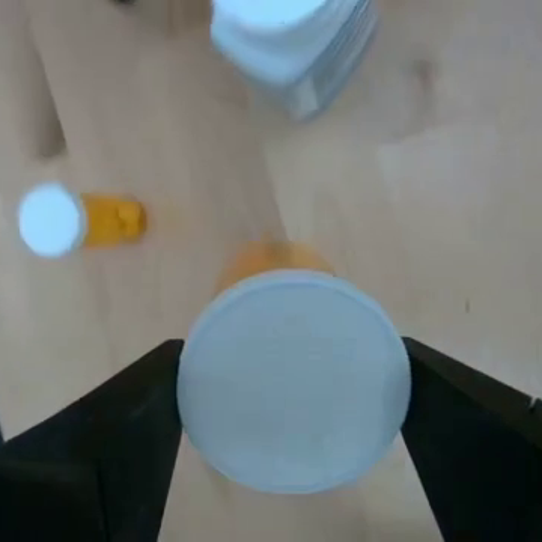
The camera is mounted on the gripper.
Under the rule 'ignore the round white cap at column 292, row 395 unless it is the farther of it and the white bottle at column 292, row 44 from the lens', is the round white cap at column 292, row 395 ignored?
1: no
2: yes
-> 2
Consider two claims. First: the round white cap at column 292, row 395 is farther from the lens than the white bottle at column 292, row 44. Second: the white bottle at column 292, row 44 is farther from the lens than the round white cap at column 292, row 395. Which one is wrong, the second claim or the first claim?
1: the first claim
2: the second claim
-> 1
